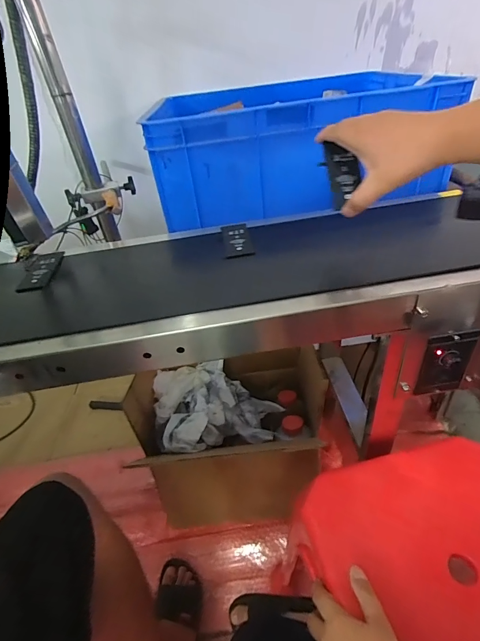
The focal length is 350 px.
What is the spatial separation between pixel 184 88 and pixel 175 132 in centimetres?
60.6

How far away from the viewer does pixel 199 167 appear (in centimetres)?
63.7

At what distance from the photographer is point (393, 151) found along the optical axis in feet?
1.111

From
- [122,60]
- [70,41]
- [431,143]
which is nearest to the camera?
[431,143]

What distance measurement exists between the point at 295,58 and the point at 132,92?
0.513 meters

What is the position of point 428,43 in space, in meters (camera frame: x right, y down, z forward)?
(0.514, -0.755, 0.948)

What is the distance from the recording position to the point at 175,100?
926 millimetres

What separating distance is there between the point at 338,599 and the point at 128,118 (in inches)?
47.30

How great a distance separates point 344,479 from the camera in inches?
19.45

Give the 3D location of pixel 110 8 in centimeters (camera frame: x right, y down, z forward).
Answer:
(-30.7, -73.8, 82.4)

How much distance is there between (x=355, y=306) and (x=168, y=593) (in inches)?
31.63

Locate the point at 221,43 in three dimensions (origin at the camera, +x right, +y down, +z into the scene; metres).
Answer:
(-0.053, -0.787, 0.986)

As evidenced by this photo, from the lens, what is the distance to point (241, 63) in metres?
1.064

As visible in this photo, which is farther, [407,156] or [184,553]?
[184,553]

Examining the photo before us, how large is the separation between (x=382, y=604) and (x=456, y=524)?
0.145 m

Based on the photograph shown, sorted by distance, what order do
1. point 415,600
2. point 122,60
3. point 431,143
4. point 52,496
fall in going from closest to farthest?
1. point 431,143
2. point 415,600
3. point 52,496
4. point 122,60

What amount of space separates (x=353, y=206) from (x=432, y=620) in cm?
43.9

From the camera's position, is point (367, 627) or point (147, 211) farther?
point (147, 211)

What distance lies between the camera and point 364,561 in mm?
405

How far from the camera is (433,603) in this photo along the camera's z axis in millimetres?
371

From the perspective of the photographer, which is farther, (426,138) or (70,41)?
(70,41)

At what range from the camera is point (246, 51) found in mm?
1040

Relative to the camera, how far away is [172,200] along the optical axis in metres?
0.671
